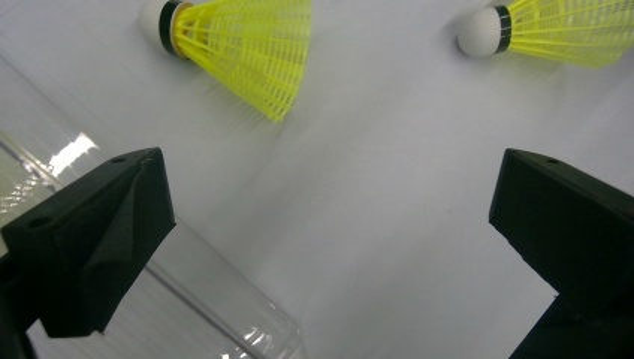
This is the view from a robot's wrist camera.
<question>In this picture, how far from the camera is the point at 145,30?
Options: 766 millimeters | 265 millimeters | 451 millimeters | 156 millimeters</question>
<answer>156 millimeters</answer>
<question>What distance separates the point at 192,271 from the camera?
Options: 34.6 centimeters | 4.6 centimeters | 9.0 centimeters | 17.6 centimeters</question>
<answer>17.6 centimeters</answer>
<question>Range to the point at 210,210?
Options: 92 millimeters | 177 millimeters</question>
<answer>177 millimeters</answer>
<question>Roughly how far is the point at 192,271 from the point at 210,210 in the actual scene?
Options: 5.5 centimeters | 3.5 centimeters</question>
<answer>3.5 centimeters</answer>
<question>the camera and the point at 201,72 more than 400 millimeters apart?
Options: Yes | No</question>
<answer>No</answer>
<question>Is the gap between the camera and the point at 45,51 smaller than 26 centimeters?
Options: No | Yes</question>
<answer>Yes</answer>
